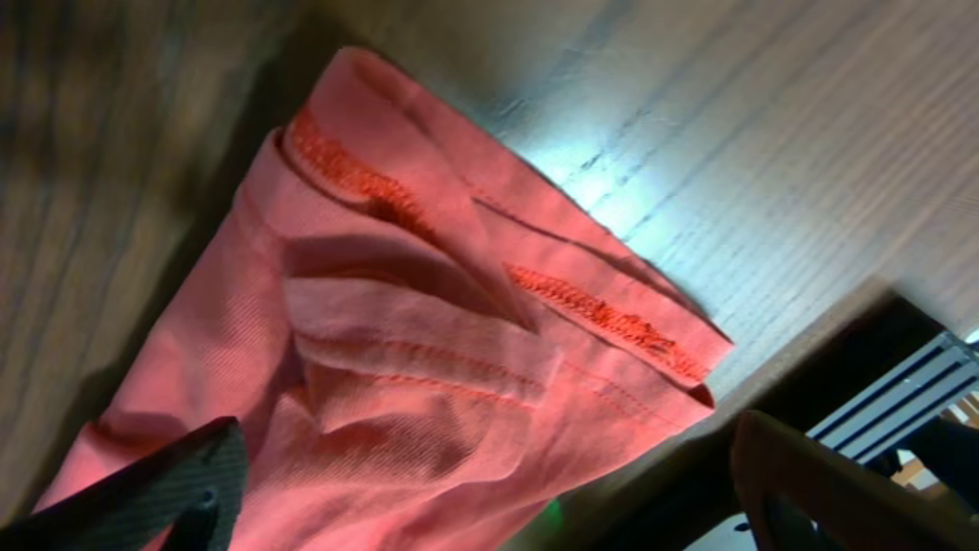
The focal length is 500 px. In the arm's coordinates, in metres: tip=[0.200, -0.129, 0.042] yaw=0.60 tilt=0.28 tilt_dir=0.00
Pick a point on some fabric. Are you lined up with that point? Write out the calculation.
Fabric: at (450, 354)
Going straight down, the gripper lands at: (456, 355)
Error right in the image ≈ -0.001 m
Error up in the image ≈ 0.000 m
Image right, in the arm's axes = (cos(yaw), sin(yaw)) = (cos(0.60), sin(0.60)) = (0.825, 0.565)
Image up, in the arm's axes = (-sin(yaw), cos(yaw)) = (-0.565, 0.825)
Move = error right × image right + error up × image up = -0.001 × (0.825, 0.565) + 0.000 × (-0.565, 0.825) = (-0.001, -0.001) m
New position = tip + move = (0.200, -0.129) + (-0.001, -0.001) = (0.199, -0.130) m
Distance to move = √((-0.001)² + (-0.001)²) = 0.001 m
Lined up (within 0.02 m)? 0.001 < 0.02, so yes
